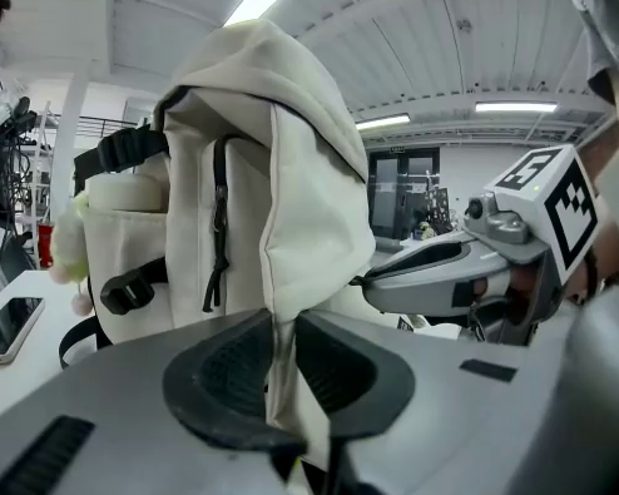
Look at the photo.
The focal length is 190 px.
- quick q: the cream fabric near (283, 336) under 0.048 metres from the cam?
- Nope.
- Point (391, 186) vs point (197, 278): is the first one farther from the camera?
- Yep.
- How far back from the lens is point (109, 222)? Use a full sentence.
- The distance between the camera and point (109, 222) comes out to 0.094 metres.
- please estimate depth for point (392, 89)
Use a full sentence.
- The estimated depth of point (392, 89) from the camera is 2.283 metres.
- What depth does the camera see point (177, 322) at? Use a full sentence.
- The depth of point (177, 322) is 0.132 metres.
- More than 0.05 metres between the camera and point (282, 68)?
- Yep.
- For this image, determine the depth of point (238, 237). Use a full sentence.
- Point (238, 237) appears at a camera distance of 0.129 metres.
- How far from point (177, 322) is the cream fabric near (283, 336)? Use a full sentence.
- From the cream fabric near (283, 336) to point (177, 322) it is 0.096 metres.
